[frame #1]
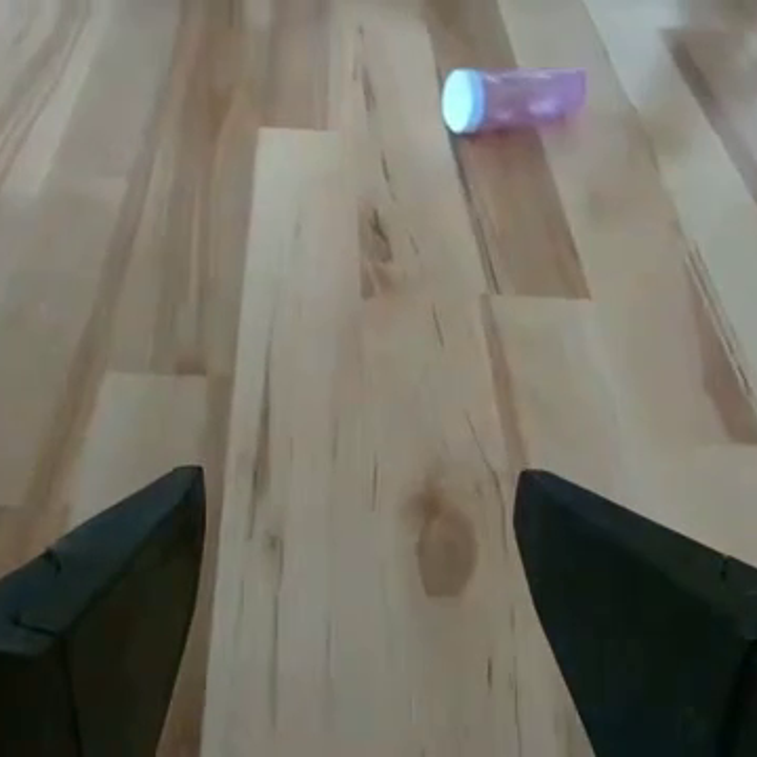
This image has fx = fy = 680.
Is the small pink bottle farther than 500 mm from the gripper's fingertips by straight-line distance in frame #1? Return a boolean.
false
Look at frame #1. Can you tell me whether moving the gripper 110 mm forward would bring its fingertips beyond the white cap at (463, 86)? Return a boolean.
false
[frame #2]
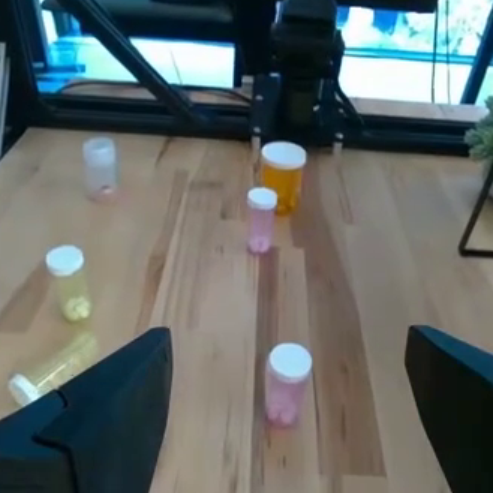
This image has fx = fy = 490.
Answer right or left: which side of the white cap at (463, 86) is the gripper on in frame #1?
left
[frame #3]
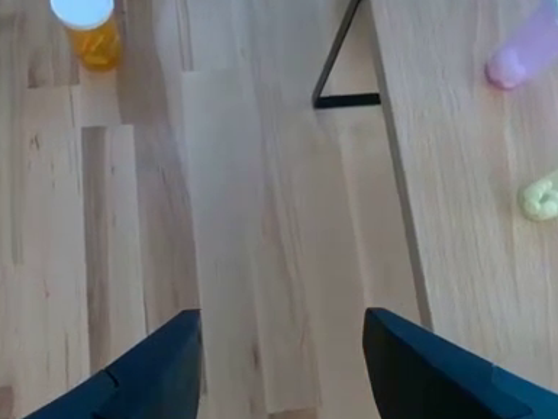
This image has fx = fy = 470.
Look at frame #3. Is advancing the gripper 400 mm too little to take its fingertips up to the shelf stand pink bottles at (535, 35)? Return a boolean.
false
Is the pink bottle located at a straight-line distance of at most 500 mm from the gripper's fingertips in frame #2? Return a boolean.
true
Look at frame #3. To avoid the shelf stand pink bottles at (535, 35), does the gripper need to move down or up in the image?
down
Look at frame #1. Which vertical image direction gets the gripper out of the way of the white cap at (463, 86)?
down
